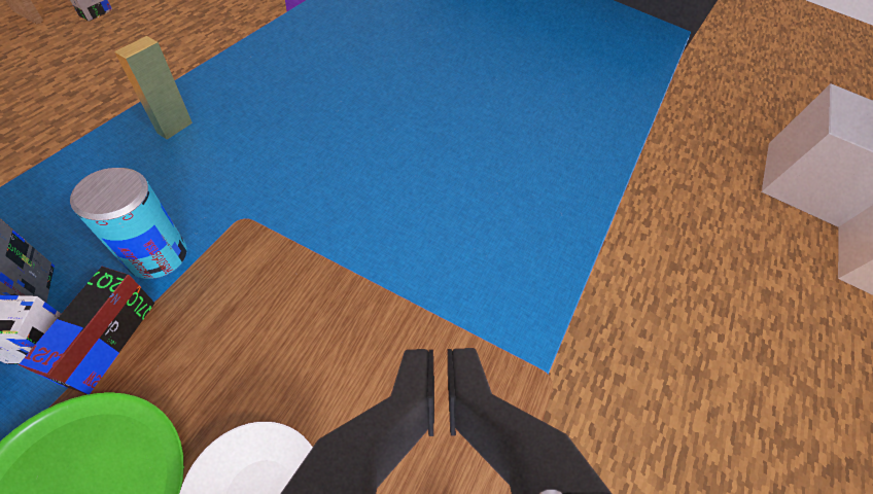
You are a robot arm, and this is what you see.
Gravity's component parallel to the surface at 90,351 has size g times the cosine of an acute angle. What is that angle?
0 deg

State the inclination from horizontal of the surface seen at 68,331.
0 deg

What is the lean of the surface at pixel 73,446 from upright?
90 deg

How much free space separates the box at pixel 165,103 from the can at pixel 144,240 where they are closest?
164mm

